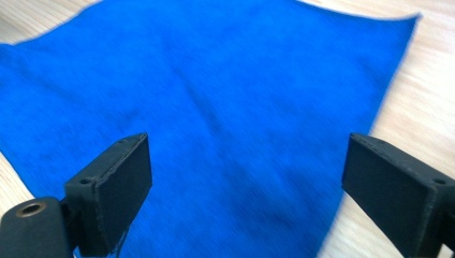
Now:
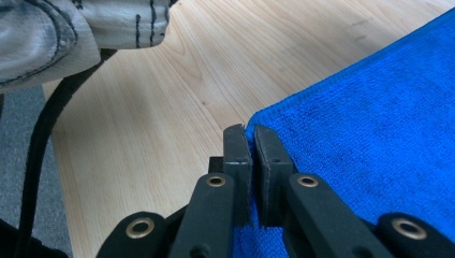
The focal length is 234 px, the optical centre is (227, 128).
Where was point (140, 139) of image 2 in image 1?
out of view
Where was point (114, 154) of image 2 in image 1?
out of view
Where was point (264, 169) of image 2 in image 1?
on the gripper
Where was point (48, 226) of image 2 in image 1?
out of view
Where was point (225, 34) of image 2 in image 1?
out of view
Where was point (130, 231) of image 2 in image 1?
on the gripper
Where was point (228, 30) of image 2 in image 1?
out of view
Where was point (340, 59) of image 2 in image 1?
out of view
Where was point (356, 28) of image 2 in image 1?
out of view
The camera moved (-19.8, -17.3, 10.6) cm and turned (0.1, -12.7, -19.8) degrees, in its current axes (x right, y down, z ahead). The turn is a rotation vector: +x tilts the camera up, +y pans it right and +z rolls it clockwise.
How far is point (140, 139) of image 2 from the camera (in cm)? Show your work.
Match in image 1: out of view, so can't triangulate
Depth by eye ≈ 17.9 cm
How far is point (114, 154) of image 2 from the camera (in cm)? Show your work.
Match in image 1: out of view, so can't triangulate
Depth by eye ≈ 17.2 cm
